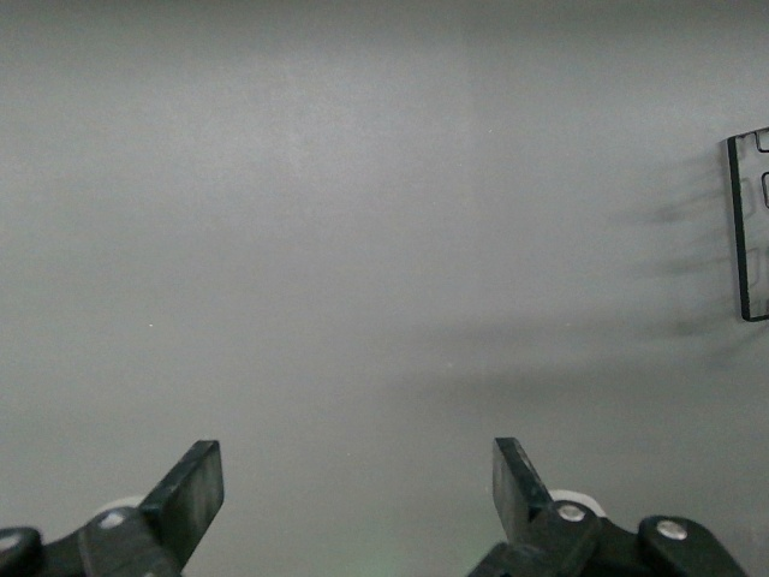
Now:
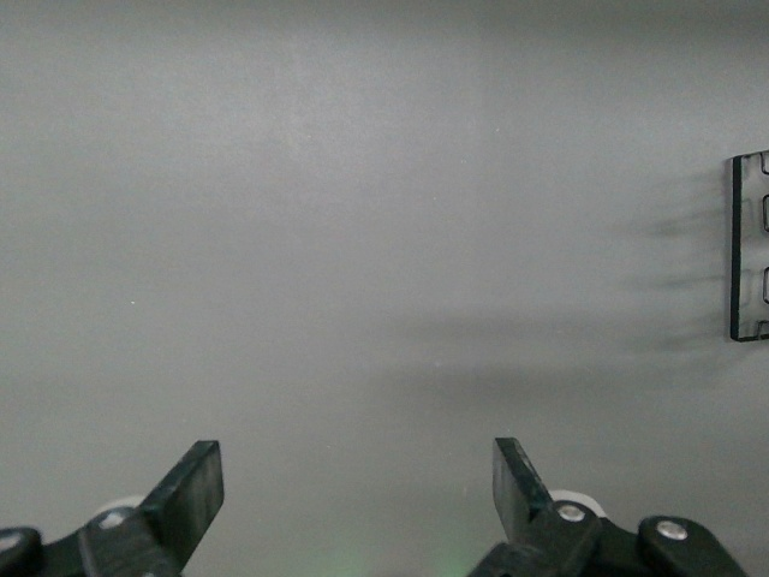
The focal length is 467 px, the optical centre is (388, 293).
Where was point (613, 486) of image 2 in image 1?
[636, 476]
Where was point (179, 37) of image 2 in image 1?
[178, 69]
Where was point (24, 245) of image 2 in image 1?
[44, 278]
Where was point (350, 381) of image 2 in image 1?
[365, 388]
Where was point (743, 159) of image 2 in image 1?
[737, 139]
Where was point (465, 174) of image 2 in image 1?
[462, 177]
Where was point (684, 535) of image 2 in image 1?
on the gripper
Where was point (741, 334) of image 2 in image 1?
[753, 314]
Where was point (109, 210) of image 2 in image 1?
[122, 238]
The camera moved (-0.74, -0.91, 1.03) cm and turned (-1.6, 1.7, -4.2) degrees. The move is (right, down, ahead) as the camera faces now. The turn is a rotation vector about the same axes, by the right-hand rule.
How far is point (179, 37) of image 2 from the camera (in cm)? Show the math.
Same point in image 1: (178, 69)
Lens distortion: small
Corrected for the turn = (178, 69) rotated by (1.6, -1.7, 4.2) degrees = (176, 34)
Parallax in x = 176 − 179 = -3 px, too small to triangulate
Depth ≈ 51.9 cm
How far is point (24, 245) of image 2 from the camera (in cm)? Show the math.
Same point in image 1: (44, 278)
Lens distortion: small
Corrected for the turn = (44, 278) rotated by (1.6, -1.7, 4.2) degrees = (24, 238)
Parallax in y = 238 − 245 = -7 px, too small to triangulate
Depth ≈ 56.5 cm
